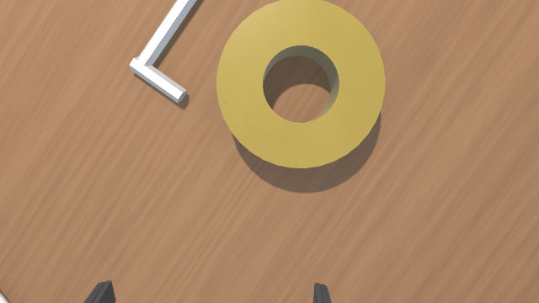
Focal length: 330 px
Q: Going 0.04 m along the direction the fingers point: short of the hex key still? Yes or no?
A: Yes.
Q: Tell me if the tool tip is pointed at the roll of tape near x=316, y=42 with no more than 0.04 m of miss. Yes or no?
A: No.
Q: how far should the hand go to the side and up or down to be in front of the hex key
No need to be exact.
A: 0.03 m left and 0.08 m up to line up with the hex key.
